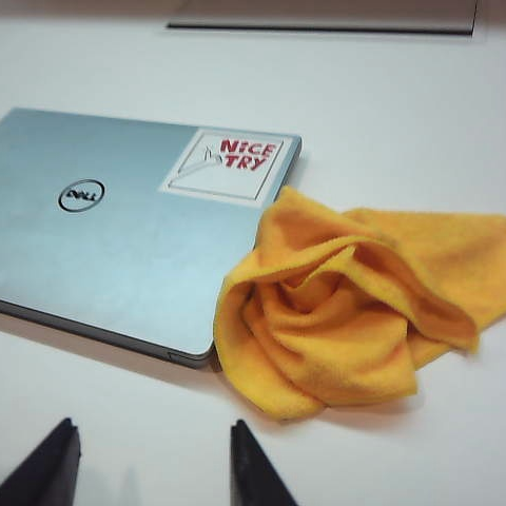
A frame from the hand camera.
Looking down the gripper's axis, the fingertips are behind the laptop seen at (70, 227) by 27.4 cm.
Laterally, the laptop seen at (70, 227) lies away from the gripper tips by 10.3 cm left.
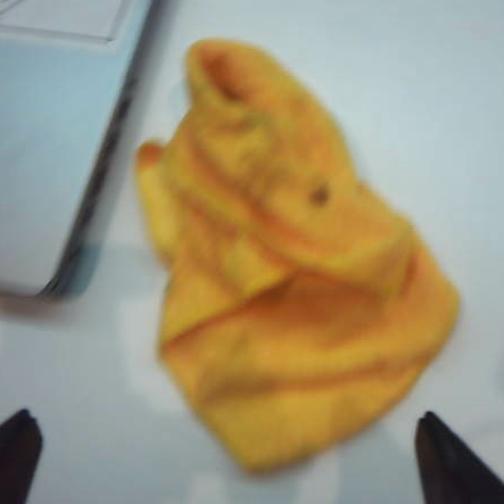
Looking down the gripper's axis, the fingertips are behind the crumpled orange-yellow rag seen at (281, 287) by 13.6 cm.
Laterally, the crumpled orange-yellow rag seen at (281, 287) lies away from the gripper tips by 0.8 cm right.
